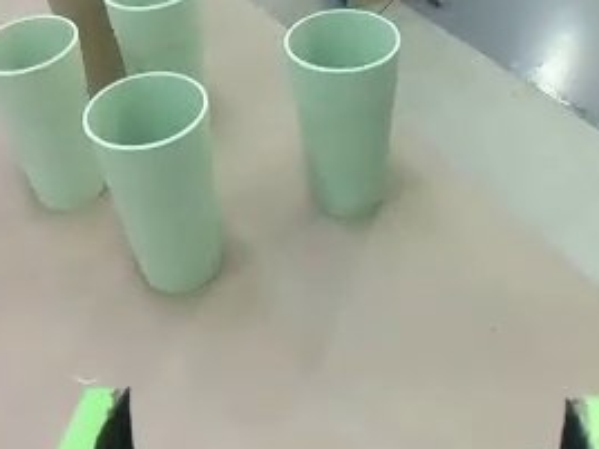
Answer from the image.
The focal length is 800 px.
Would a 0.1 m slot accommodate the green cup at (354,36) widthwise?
Yes

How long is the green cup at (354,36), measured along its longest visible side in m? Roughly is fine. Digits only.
0.17

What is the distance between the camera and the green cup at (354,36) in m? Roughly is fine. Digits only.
0.63

